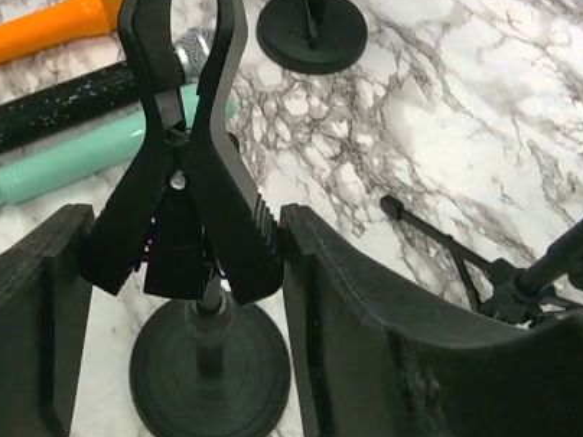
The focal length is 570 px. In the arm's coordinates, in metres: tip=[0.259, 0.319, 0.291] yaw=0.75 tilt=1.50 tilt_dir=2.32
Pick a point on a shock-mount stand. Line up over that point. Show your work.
Shock-mount stand: pixel (580, 255)
Going straight down, the gripper lands at: (188, 219)
Offset right in the picture ≈ 0.196 m
Offset up in the picture ≈ 0.047 m, after correcting for the viewing angle (in raw pixels, the point is below the landing spot)
Picture right, in the arm's axes = (cos(yaw), sin(yaw)) = (cos(0.75), sin(0.75)) = (0.732, 0.682)
Picture up, in the arm's axes = (-sin(yaw), cos(yaw)) = (-0.682, 0.732)
Move = offset right × picture right + offset up × picture up = 0.196 × (0.732, 0.682) + 0.047 × (-0.682, 0.732) = (0.111, 0.168) m
New position = tip + move = (0.259, 0.319) + (0.111, 0.168) = (0.370, 0.487) m
Distance to move = √(0.111² + 0.168²) = 0.201 m
Already lined up (within 0.02 m)? 0.201 ≥ 0.02, so no
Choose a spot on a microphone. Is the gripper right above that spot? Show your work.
Microphone: pixel (29, 118)
Going straight down, the gripper lands at: (188, 219)
Offset right in the picture ≈ -0.140 m
Offset up in the picture ≈ 0.225 m
Picture right, in the arm's axes = (cos(yaw), sin(yaw)) = (cos(0.75), sin(0.75)) = (0.732, 0.682)
Picture up, in the arm's axes = (-sin(yaw), cos(yaw)) = (-0.682, 0.732)
Move = offset right × picture right + offset up × picture up = -0.140 × (0.732, 0.682) + 0.225 × (-0.682, 0.732) = (-0.256, 0.069) m
New position = tip + move = (0.259, 0.319) + (-0.256, 0.069) = (0.003, 0.388) m
Distance to move = √((-0.256)² + 0.069²) = 0.265 m
Lined up (within 0.02 m)? 0.265 ≥ 0.02, so no
